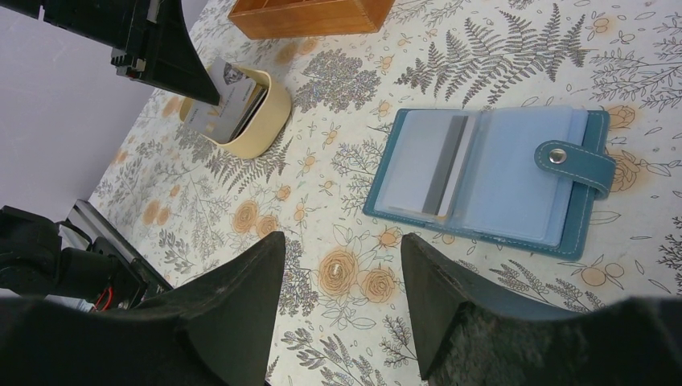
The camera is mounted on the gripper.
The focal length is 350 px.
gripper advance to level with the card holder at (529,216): 4.9 cm
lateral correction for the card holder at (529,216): Right
